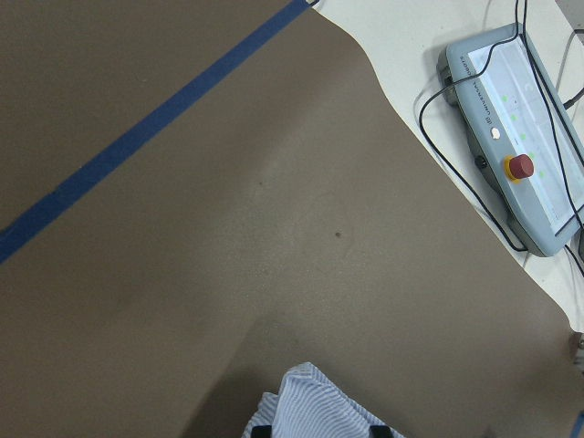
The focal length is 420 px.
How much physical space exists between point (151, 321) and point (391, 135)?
212 mm

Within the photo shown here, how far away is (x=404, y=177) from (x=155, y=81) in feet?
0.598

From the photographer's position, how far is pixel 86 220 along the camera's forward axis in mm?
193

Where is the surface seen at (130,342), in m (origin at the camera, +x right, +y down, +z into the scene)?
(-0.073, 0.055, 0.191)

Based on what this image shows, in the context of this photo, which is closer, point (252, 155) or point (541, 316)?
point (252, 155)

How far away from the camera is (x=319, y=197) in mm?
266

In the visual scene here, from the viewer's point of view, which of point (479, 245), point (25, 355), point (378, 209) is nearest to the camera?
point (25, 355)

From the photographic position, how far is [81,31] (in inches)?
8.27

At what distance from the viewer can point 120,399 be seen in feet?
0.605

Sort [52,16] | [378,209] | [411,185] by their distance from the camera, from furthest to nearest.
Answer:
[411,185] → [378,209] → [52,16]

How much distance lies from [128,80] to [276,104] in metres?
0.087

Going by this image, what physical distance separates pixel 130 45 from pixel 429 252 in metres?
0.234

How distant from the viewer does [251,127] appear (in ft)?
0.821

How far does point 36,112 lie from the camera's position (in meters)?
0.191

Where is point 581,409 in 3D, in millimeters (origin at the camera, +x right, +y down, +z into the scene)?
(252, 164, 366)

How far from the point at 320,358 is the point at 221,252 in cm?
8.3

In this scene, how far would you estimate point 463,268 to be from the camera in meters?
0.324

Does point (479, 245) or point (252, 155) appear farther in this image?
point (479, 245)

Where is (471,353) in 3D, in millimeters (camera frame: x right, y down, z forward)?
(130, 96, 308)

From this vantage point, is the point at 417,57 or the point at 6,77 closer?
the point at 6,77

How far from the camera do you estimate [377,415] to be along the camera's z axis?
253mm

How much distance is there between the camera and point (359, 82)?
1.005 ft
